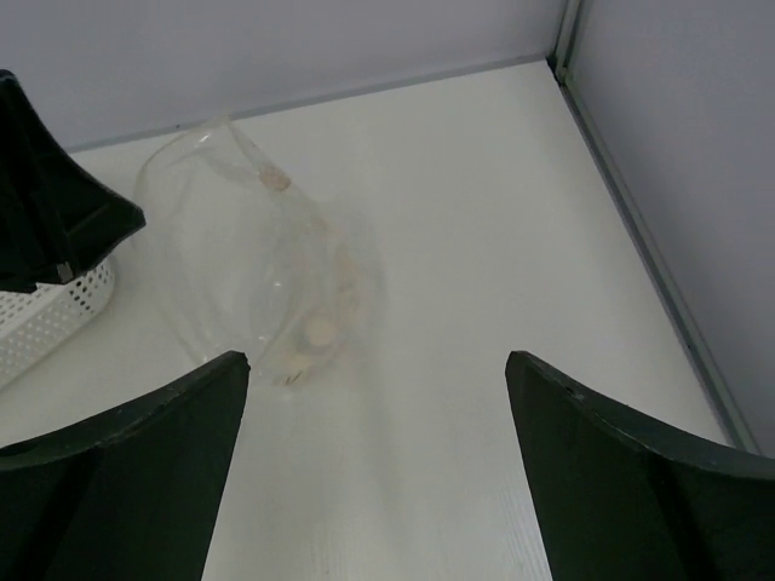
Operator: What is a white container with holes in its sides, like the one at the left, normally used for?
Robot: It is normally used for holding or storing small items.
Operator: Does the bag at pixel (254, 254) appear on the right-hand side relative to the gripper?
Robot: No
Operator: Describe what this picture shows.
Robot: A clear plastic bag with some pale tan items in it lies on a white surface beside a white container with holes, with black gripper fingers in the foreground.
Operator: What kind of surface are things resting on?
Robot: A plain white, flat surface
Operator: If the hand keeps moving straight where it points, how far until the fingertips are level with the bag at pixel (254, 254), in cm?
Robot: 31 centimeters
